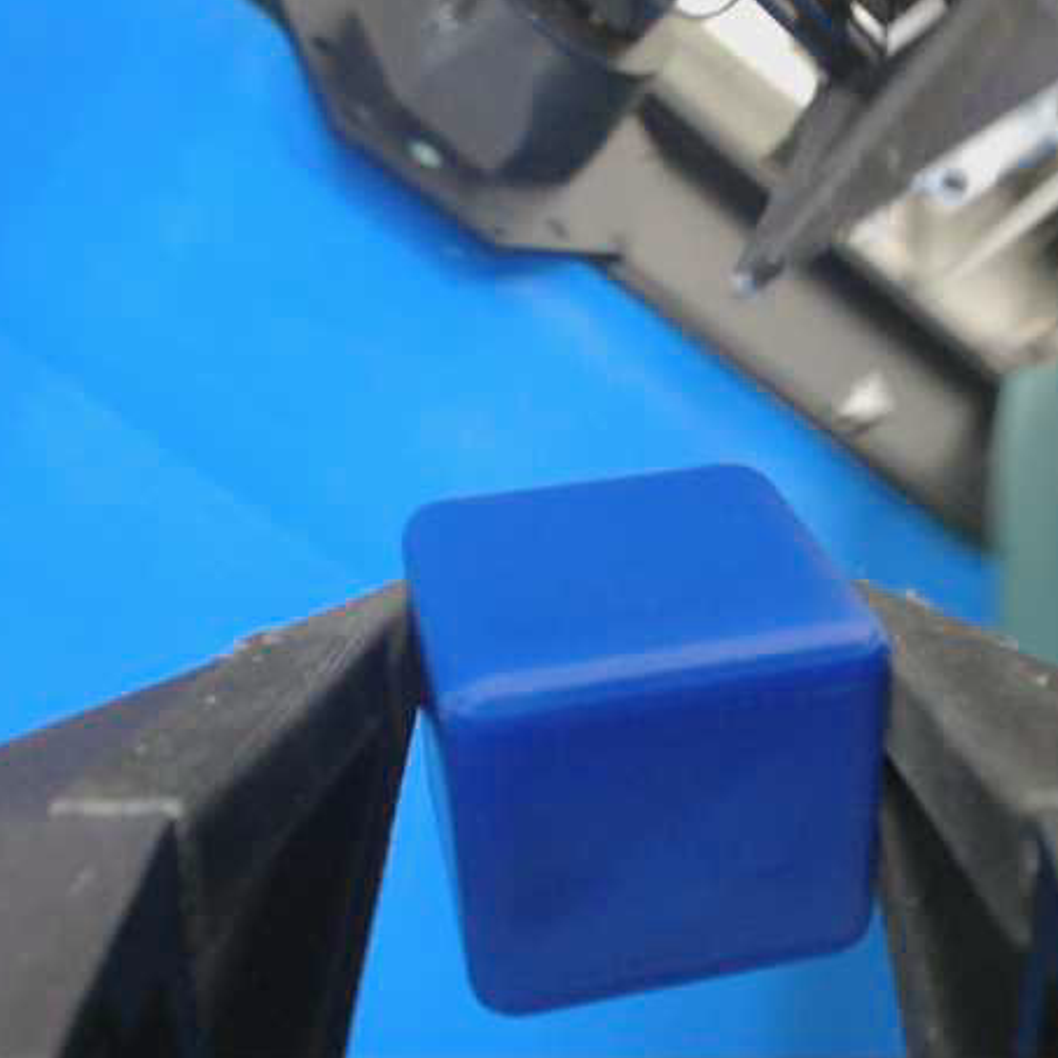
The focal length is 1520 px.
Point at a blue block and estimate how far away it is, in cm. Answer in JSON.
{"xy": [657, 669], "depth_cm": 12.9}
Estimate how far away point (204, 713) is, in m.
0.11
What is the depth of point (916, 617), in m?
0.14
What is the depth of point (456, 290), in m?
0.64
